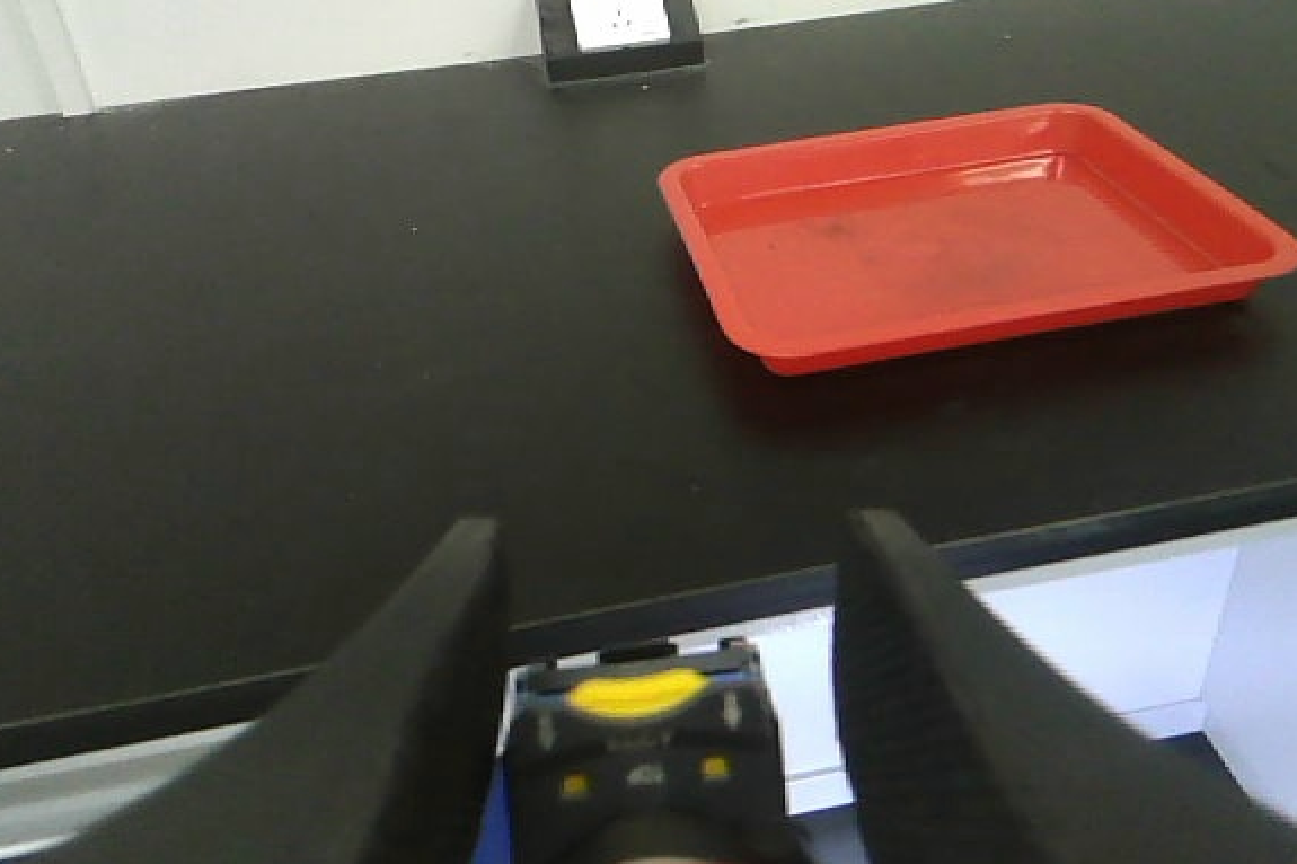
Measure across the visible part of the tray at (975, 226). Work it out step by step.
Real size ≈ 32.6 cm
Edges: (701, 272), (1219, 186)
Apparent size = √((1219 − 701)² + (272 − 186)²) = 525 px
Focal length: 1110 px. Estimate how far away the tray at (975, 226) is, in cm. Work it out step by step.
Depth = focal length × real size ÷ apparent size = 1110 × 32.6 ÷ 525 = 68.9 cm
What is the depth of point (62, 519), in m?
0.550
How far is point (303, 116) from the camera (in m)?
0.995
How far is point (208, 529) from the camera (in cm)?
53.7
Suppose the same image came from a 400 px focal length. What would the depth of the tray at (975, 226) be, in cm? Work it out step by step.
Depth = focal length × real size ÷ apparent size = 400 × 32.6 ÷ 525 = 24.8 cm
